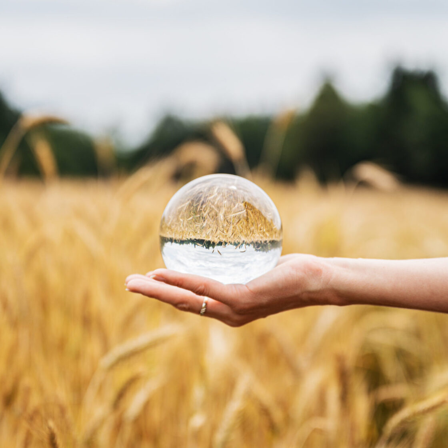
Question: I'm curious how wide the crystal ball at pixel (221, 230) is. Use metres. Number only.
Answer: 0.100

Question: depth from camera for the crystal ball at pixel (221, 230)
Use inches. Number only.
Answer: 19.7

